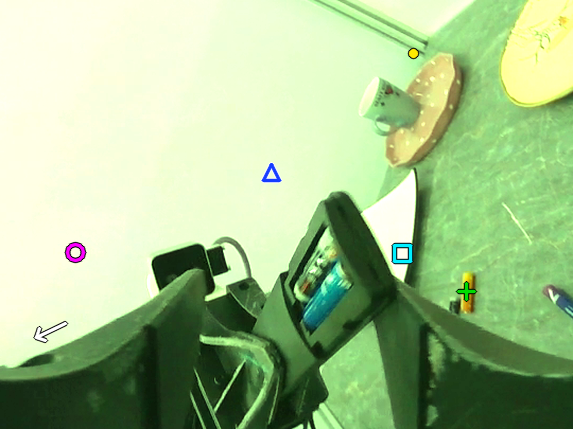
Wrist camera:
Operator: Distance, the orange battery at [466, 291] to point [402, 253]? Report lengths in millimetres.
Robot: about 152 mm
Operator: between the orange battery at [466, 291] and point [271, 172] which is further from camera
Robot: point [271, 172]
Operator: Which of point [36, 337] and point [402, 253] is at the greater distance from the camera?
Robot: point [36, 337]
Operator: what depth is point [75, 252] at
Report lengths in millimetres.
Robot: about 730 mm
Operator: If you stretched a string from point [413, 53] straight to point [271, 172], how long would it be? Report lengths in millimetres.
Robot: about 400 mm
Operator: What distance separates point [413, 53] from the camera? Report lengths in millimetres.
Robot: about 877 mm
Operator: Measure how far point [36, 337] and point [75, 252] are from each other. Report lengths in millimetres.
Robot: about 160 mm
